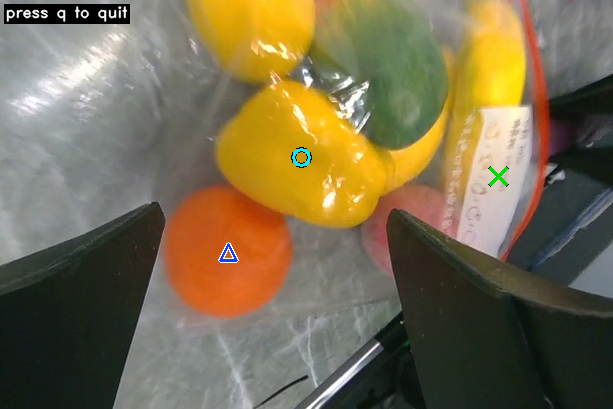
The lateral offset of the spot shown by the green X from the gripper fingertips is 0.13 m right.
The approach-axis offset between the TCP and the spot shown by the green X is 0.07 m.
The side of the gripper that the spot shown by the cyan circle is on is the right.
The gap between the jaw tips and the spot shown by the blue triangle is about 0.07 m.
